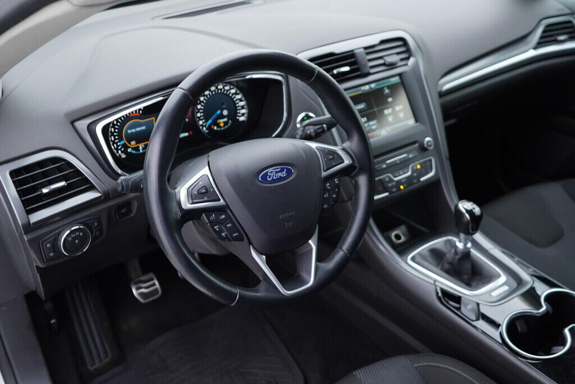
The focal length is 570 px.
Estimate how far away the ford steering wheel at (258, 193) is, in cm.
87.1
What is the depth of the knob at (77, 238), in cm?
88.0
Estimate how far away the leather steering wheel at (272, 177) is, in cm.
87.1
